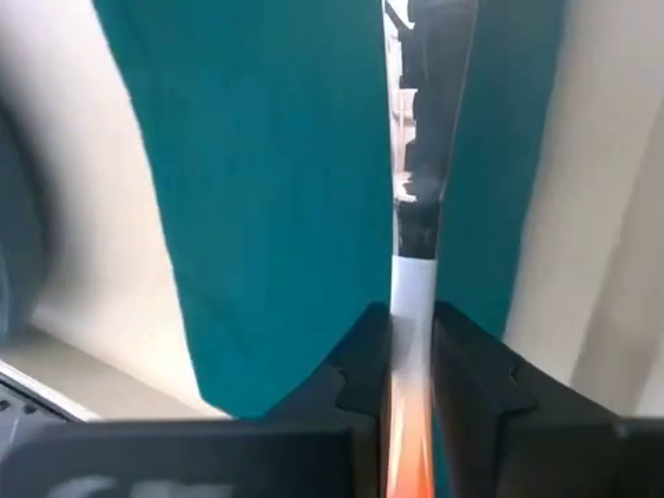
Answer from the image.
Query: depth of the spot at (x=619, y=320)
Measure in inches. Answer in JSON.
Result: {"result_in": 4.0}
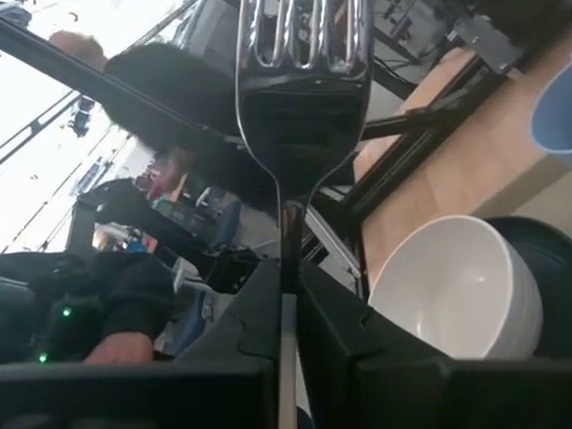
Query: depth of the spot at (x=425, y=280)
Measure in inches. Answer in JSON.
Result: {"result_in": 14.9}
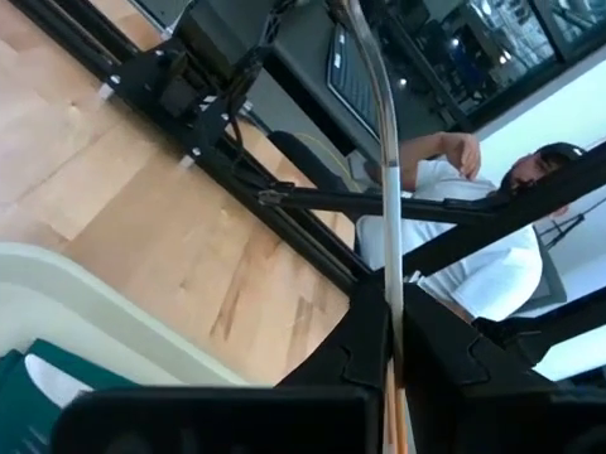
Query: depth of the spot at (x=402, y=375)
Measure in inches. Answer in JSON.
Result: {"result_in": 3.3}
